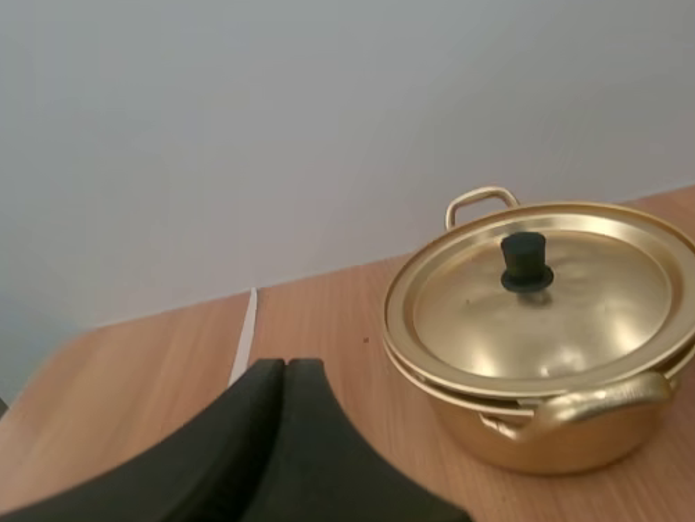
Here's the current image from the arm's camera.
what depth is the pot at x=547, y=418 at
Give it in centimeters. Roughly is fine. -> Estimated at 21cm.
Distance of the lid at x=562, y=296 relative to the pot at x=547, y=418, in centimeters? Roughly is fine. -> I get 9cm.
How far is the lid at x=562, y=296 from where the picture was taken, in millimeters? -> Around 277mm.
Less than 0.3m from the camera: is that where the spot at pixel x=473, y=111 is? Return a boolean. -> False
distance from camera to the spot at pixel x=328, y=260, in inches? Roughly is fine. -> Roughly 21in from the viewpoint.
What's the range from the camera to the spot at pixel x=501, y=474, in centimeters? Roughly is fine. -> Its depth is about 28cm.
